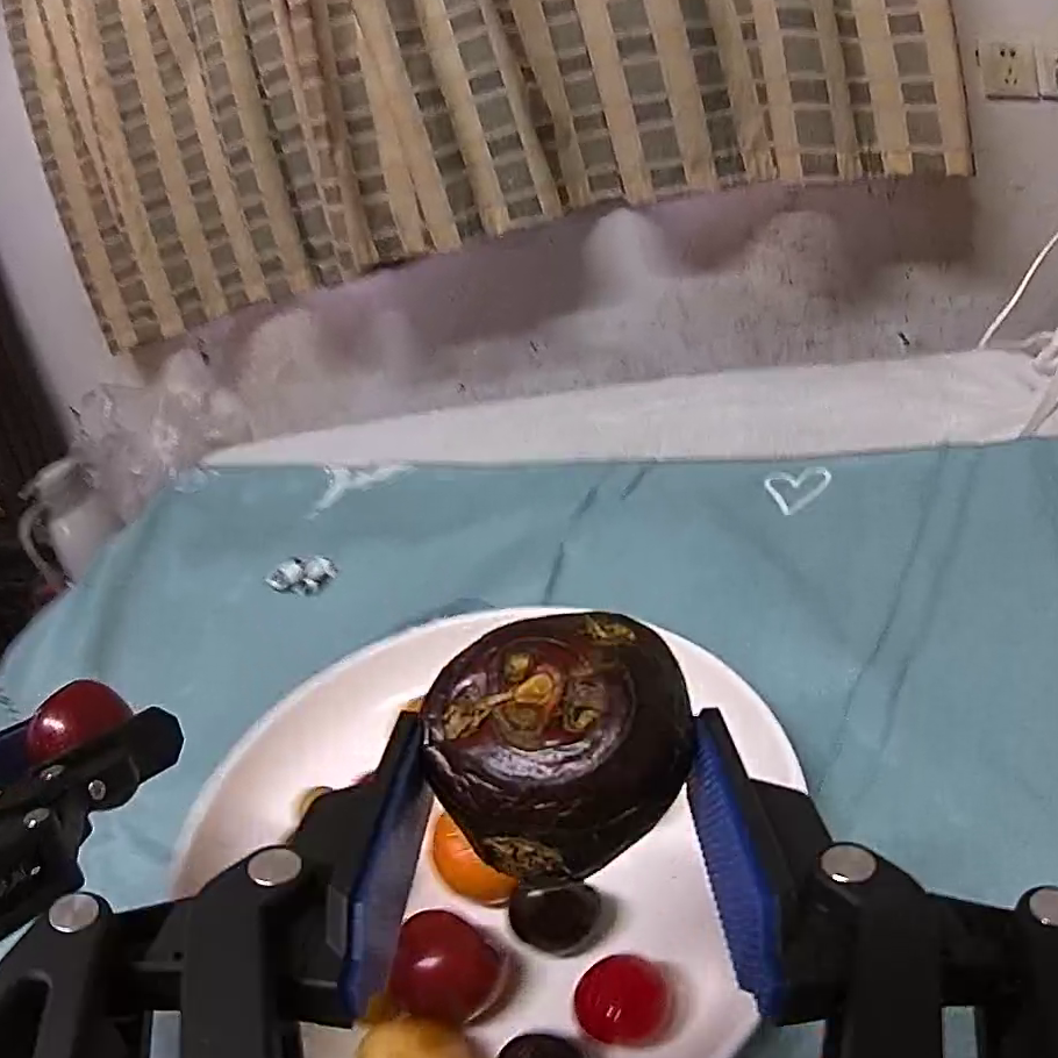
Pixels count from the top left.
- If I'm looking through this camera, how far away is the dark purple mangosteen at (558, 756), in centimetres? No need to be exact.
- about 10 cm
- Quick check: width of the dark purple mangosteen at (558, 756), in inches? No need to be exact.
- about 2 in
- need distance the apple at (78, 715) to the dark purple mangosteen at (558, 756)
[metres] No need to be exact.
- about 0.16 m
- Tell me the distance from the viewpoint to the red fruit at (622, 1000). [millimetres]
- about 182 mm
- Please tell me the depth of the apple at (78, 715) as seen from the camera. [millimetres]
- about 173 mm
